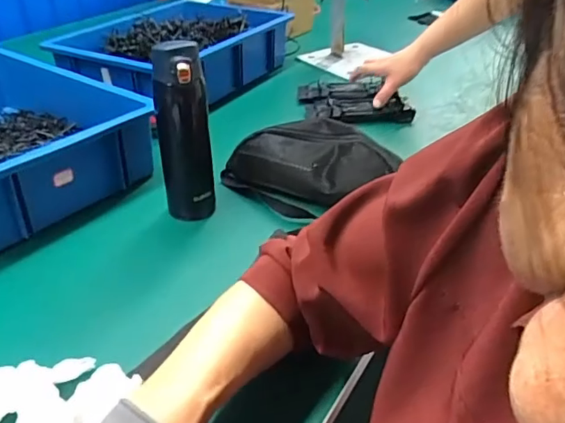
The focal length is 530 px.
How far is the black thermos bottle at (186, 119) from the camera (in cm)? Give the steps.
Edge pixels: (173, 40), (194, 220)
Actual size ~ 23.0 cm
Size in pixels = sqrt((194 - 173)**2 + (220 - 40)**2) = 181 px
Depth = focal length * actual size / size in pixels = 530 * 23.0 / 181 = 67.3 cm
